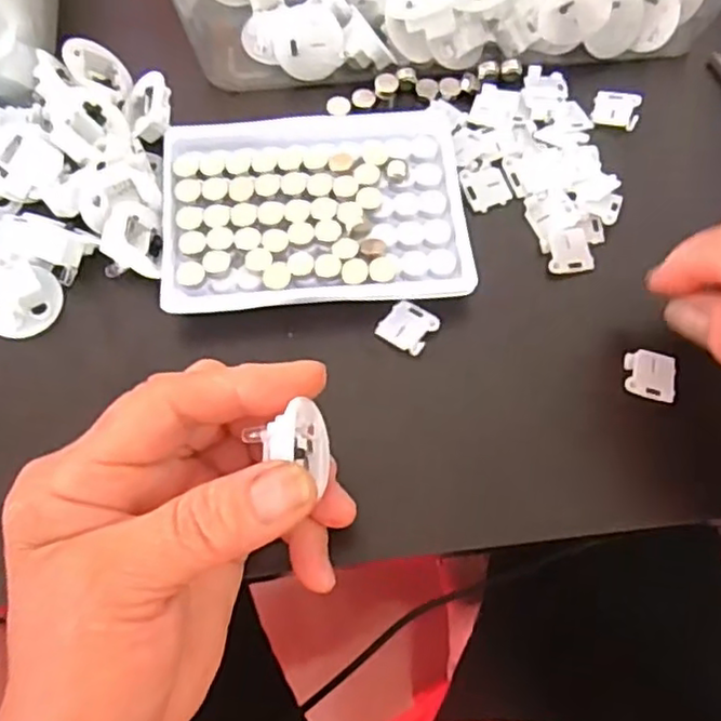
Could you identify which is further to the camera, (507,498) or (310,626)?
(310,626)

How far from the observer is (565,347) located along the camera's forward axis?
12.01 inches

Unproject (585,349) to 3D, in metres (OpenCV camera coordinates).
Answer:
(0.098, -0.005, 0.304)

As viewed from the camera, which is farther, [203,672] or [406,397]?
[406,397]

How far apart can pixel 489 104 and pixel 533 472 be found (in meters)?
0.179

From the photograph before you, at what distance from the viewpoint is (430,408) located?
292mm

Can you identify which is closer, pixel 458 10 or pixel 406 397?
pixel 406 397

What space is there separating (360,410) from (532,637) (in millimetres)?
298

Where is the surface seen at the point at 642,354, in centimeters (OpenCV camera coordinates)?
(11.7, -0.3, 29.1)

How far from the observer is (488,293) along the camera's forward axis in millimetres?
311

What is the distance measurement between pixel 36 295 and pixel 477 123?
214 mm

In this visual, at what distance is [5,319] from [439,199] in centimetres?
19.1

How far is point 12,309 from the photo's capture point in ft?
0.968

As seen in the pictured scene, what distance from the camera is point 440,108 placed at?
34.9 cm

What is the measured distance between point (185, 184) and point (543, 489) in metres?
0.201

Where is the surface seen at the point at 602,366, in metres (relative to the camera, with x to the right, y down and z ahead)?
(0.104, 0.003, 0.299)

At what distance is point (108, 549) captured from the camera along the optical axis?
0.192 metres

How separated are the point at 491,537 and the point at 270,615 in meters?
0.723

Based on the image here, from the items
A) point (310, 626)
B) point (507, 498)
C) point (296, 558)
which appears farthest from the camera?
point (310, 626)

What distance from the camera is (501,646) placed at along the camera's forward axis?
49.5 cm

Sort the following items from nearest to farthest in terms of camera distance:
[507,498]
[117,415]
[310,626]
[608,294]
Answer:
1. [117,415]
2. [507,498]
3. [608,294]
4. [310,626]

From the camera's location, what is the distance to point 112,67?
349 mm

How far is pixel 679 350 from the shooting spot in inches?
11.55
